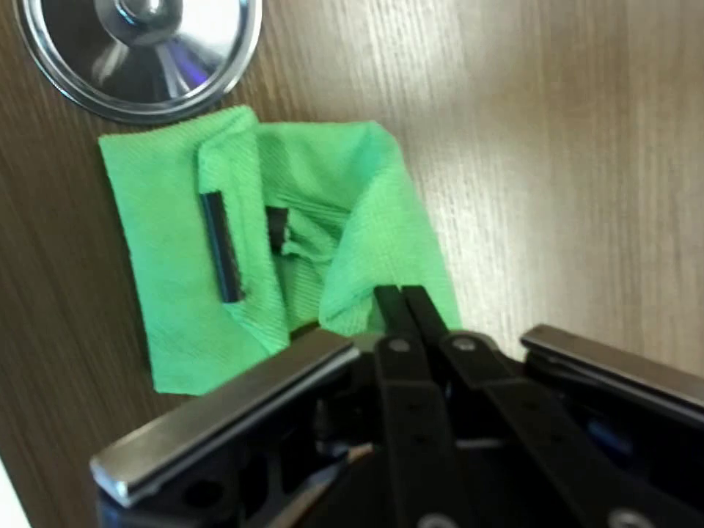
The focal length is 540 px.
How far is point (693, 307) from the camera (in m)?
0.301
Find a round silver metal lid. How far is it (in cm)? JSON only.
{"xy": [140, 55], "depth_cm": 23.0}
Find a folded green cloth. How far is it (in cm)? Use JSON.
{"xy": [248, 242], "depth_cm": 23.2}
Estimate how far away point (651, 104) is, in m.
0.269
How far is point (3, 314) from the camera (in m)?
0.251
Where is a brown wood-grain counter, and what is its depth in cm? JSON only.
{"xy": [580, 182], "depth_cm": 27.3}
